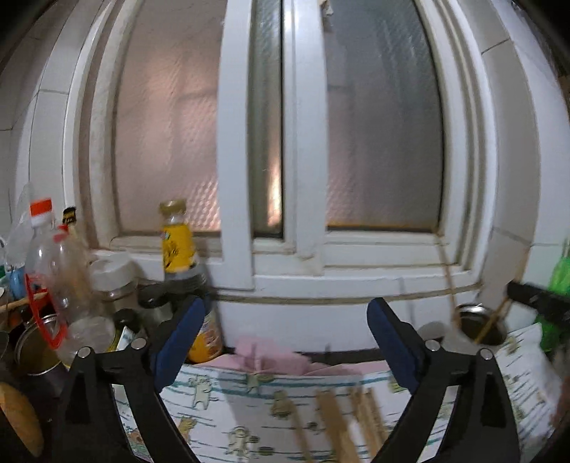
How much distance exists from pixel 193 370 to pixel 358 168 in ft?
1.26

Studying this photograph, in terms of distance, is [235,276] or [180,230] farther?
[235,276]

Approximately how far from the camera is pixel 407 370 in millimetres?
61

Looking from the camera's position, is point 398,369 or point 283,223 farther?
point 283,223

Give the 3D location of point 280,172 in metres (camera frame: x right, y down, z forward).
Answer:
(-0.005, -0.089, 0.291)

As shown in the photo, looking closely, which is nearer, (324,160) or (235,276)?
(324,160)

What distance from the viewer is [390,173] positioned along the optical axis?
325 millimetres

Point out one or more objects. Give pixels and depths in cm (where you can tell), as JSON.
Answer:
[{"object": "pink rag", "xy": [274, 356], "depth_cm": 27.8}, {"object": "cup", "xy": [474, 311]}, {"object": "wooden utensils", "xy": [338, 420], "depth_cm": 18.8}, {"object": "yellow-labelled bottle", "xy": [176, 246], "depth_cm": 22.4}]

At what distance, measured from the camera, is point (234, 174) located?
251 mm

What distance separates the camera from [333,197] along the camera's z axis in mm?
343

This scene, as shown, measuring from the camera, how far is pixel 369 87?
279mm

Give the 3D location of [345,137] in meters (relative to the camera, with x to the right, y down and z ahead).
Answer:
(0.096, -0.159, 0.311)

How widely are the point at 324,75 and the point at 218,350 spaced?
410 millimetres

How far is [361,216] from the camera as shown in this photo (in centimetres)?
35.2

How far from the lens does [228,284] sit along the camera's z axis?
30.0cm

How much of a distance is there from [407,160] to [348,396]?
1.231 ft

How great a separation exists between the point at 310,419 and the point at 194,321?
223 millimetres

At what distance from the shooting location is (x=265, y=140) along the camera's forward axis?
27.8 centimetres
